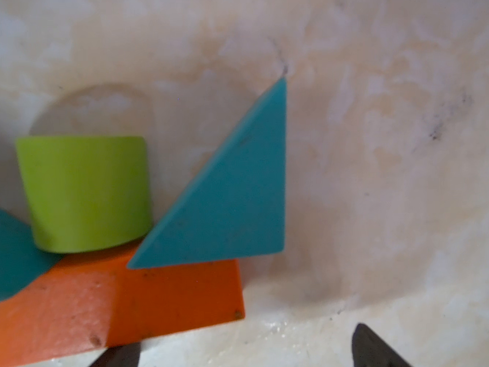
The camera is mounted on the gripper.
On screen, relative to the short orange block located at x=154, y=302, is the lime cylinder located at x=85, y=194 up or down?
up
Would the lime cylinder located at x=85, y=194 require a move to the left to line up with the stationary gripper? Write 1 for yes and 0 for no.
0
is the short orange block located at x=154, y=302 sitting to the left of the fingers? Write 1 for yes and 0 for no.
1
